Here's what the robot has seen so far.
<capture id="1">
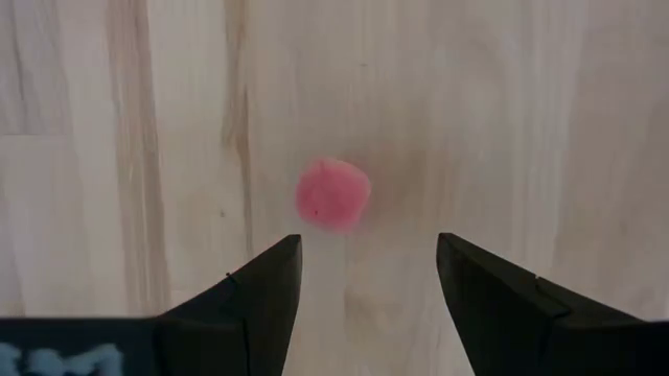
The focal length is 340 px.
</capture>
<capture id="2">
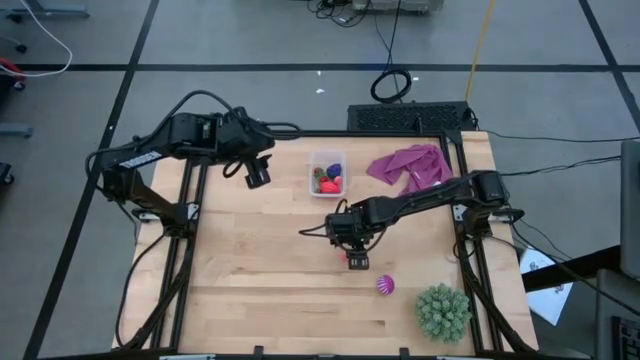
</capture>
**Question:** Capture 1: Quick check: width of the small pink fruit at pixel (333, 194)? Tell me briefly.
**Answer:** Around 3.3cm, I'd say.

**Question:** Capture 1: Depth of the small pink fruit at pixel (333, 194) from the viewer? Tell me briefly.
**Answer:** The camera is 14.4cm from the small pink fruit at pixel (333, 194).

